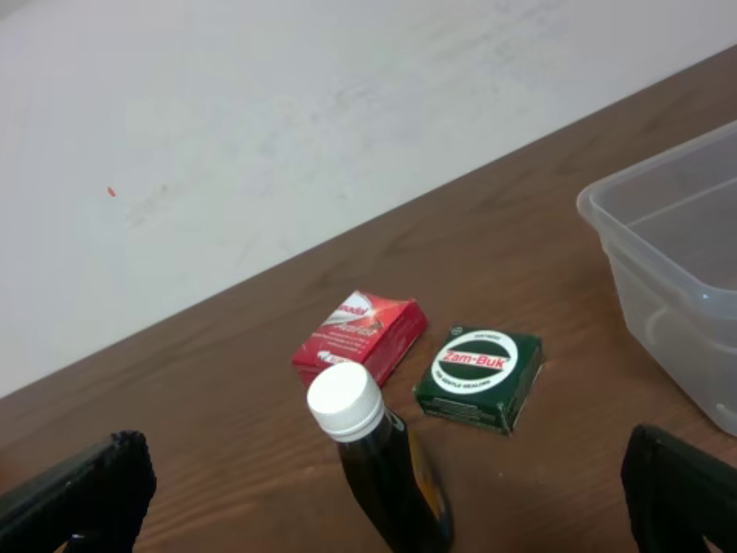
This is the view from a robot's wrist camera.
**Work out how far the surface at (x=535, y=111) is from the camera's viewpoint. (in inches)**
Approximately 24.1 inches.

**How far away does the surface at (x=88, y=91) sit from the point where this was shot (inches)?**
Approximately 21.2 inches.

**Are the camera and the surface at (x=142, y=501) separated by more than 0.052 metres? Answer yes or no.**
Yes.

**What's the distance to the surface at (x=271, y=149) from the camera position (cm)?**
Approximately 59.1 centimetres.

